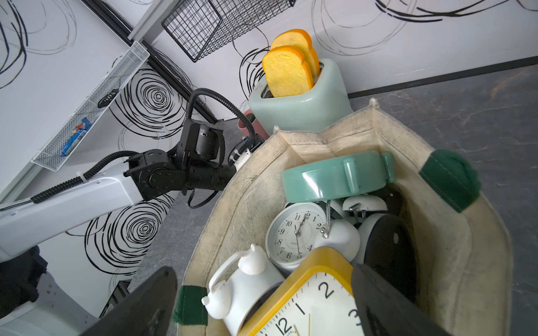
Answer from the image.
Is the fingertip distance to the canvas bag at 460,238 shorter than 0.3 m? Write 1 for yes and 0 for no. 1
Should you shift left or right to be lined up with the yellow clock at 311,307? Right, no doubt.
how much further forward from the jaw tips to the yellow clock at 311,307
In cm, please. Something like 2.9 cm.
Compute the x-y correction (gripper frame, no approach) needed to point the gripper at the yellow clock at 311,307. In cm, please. You'd move 3.9 cm right and 7.8 cm down.
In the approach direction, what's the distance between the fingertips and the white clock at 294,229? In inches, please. 6.2 in ahead.
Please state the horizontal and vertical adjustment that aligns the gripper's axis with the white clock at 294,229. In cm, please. The gripper should go 4.6 cm right and 12.1 cm down.
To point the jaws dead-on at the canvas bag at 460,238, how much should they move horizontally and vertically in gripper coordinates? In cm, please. To line the gripper up with the canvas bag at 460,238 in its own frame, it should move 15.4 cm right and 2.4 cm down.
